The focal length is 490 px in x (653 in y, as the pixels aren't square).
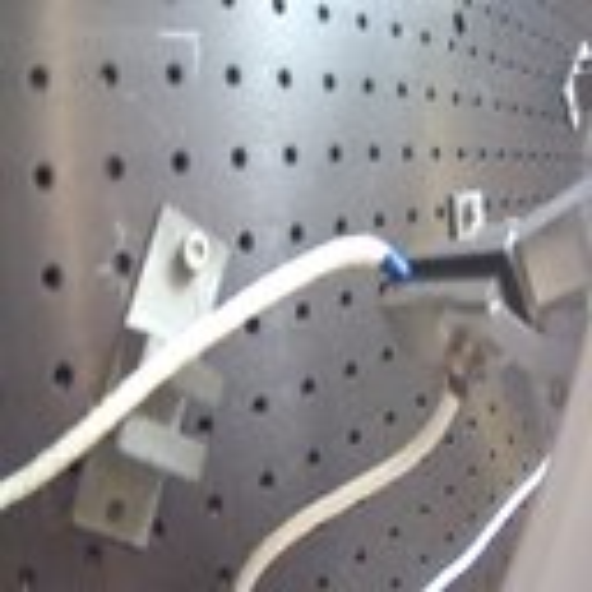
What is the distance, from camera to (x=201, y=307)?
0.17m

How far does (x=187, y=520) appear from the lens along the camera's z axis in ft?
0.58

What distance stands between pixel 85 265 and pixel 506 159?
27.3 cm

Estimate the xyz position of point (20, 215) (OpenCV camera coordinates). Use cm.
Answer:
(-8.9, -2.0, 13.7)

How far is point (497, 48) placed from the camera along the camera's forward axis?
11.91 inches

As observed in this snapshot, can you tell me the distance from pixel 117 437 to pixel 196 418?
0.154ft

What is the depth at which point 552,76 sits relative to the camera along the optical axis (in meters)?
0.36

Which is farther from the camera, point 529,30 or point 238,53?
point 529,30

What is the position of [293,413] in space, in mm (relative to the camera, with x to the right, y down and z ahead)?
(-3, 37, 205)

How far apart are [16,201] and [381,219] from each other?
165mm

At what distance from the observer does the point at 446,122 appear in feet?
0.87

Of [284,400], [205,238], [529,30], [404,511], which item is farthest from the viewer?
[529,30]

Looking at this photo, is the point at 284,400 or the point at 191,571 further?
the point at 284,400

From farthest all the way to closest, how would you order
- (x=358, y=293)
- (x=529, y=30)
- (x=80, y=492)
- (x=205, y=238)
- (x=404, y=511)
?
(x=529, y=30) > (x=404, y=511) > (x=358, y=293) > (x=205, y=238) > (x=80, y=492)

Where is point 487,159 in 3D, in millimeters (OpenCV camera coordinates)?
(121, -68, 294)

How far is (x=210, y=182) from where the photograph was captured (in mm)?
178

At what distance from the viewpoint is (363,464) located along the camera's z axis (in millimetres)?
232

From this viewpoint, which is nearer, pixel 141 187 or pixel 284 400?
pixel 141 187

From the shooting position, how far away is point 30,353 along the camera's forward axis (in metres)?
0.14

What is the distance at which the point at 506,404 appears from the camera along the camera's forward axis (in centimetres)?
31.7

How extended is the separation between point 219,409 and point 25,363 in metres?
0.07

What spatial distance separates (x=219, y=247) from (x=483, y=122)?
0.20 m

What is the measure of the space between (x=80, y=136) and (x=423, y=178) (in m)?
0.17
